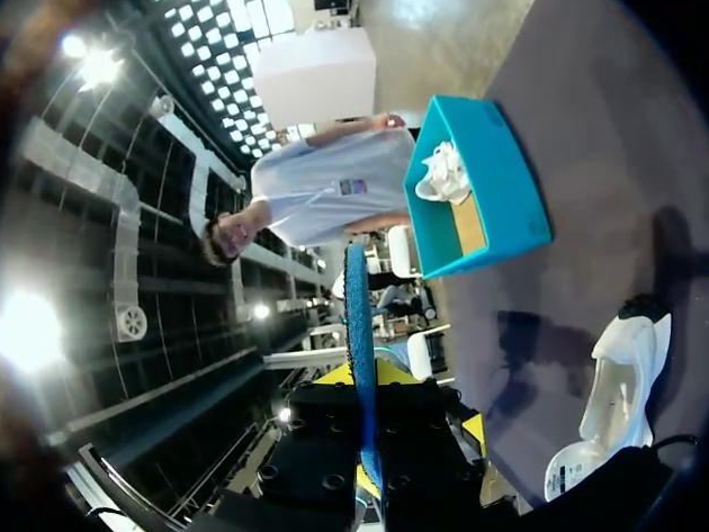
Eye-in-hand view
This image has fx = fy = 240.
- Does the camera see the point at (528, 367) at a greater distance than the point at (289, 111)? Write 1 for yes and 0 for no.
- 0
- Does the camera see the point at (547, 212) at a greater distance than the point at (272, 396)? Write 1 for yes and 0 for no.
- 0
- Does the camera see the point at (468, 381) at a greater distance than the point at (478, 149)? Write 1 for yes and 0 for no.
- 1
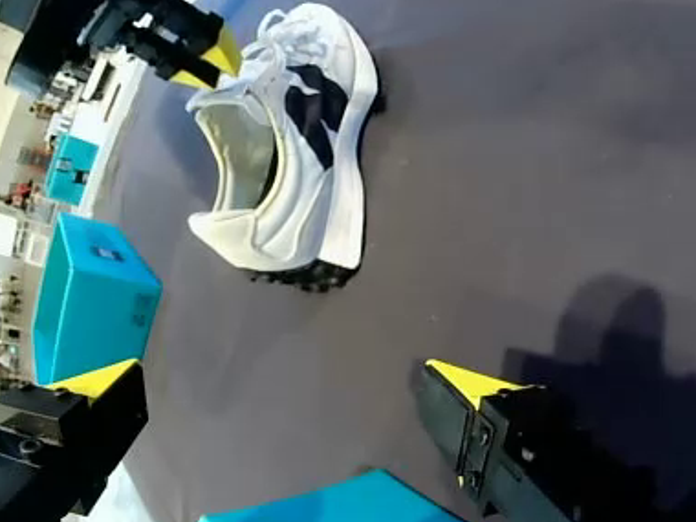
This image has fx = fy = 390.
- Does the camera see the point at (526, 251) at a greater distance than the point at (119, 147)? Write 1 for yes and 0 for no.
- 0
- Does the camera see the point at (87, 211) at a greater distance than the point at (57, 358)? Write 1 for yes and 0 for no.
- 1
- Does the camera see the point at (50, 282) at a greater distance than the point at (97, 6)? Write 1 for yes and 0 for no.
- 1
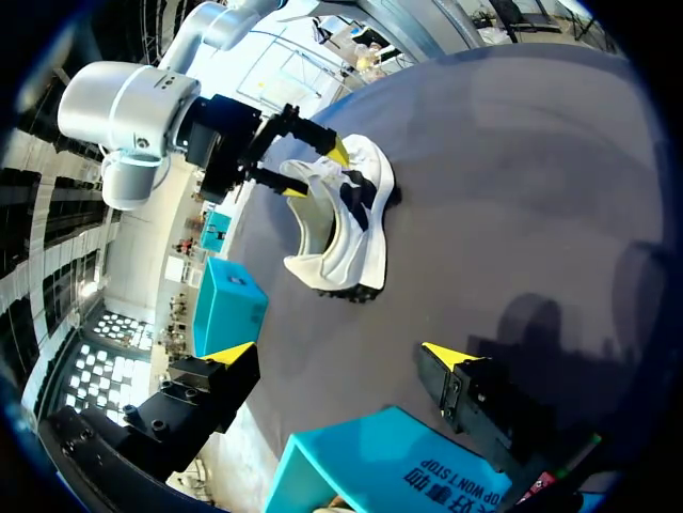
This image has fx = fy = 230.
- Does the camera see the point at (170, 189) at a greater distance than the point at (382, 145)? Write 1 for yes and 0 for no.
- 1
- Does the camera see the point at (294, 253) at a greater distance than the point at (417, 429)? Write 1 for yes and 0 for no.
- 1
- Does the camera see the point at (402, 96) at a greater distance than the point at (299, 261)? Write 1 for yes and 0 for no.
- 1
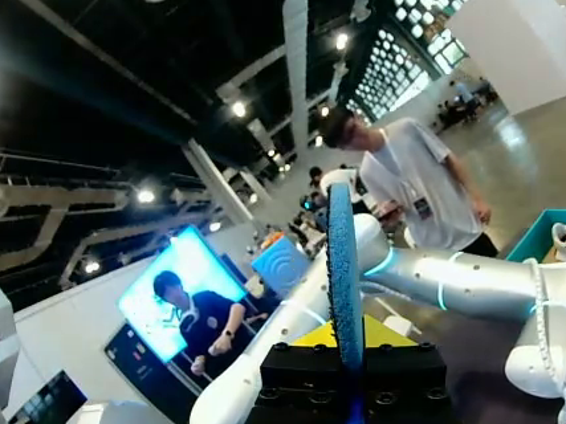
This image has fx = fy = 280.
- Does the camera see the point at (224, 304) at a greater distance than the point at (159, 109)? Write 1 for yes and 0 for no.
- 0
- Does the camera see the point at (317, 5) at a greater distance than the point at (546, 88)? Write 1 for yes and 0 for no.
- 1
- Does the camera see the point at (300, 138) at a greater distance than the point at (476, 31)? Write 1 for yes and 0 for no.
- 1
